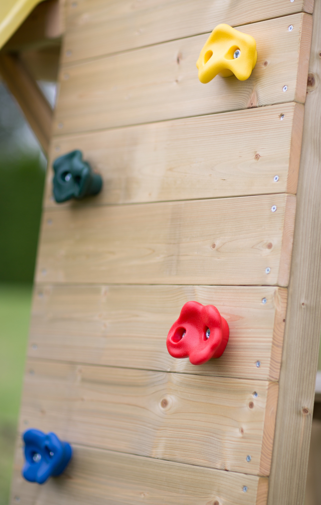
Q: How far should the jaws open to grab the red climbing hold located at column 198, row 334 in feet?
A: The breadth of the red climbing hold located at column 198, row 334 is about 0.3 feet.
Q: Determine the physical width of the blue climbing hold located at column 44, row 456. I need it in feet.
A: Side to side, the width of the blue climbing hold located at column 44, row 456 is about 0.3 feet.
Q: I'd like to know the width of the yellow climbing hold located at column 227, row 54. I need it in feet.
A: A gripper closing on the yellow climbing hold located at column 227, row 54 needs an opening of about 0.3 feet.
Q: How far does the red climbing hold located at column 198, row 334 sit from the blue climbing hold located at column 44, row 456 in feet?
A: From the blue climbing hold located at column 44, row 456 to the red climbing hold located at column 198, row 334 it is 1.3 feet.
